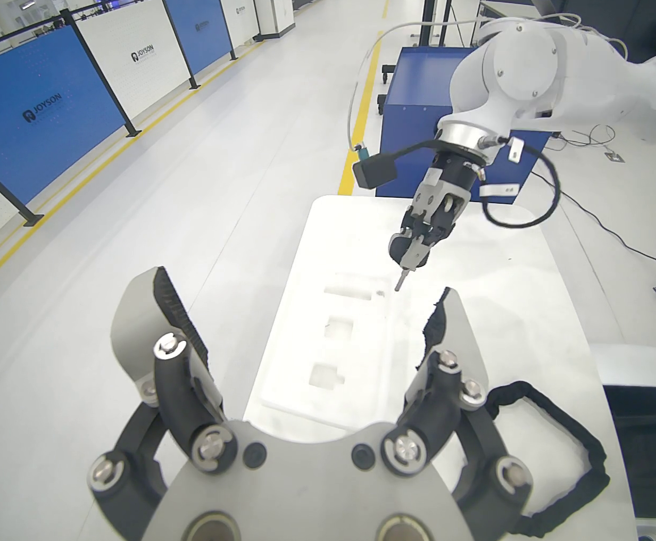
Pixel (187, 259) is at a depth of 1.46 m.
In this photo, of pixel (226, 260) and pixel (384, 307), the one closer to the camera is pixel (384, 307).
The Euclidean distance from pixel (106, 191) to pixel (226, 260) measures 1.58 m.
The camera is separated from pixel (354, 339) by 0.46 m.
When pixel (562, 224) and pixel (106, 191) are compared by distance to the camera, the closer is pixel (562, 224).
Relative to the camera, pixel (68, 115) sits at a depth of 2.02 m.
